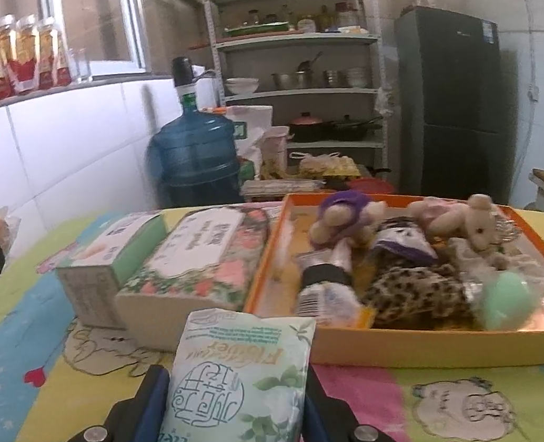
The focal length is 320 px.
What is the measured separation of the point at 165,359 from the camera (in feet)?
0.68

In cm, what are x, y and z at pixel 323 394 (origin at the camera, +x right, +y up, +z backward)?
(1.8, -5.5, -9.2)

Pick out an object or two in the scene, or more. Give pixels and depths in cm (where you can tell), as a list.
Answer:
- shelf rack [299,56]: 206.2 cm
- orange tray [446,345]: 16.9 cm
- colourful cartoon tablecloth [473,403]: 14.9 cm
- dark fridge [452,98]: 160.6 cm
- blue water jug [194,156]
- green fuzzy ball [507,300]: 17.8 cm

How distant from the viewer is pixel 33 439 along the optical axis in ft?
0.44

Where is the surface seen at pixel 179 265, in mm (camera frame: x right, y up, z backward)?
(-62, -30, -211)

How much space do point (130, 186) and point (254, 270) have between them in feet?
2.46

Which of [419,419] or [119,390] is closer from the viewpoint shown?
[419,419]

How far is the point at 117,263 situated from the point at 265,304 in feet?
0.39

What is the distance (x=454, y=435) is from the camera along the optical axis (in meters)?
0.13

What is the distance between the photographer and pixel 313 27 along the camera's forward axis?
1.90m

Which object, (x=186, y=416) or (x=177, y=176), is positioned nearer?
(x=186, y=416)

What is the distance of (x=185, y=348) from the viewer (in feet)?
0.36

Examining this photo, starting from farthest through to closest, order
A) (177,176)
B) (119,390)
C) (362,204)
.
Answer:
(177,176), (362,204), (119,390)

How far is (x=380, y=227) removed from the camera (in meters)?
0.29

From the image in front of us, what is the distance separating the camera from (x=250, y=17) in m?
1.95

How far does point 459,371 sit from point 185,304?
0.19 meters

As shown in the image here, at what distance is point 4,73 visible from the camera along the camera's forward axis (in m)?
0.39

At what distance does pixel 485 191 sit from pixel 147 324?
2250mm
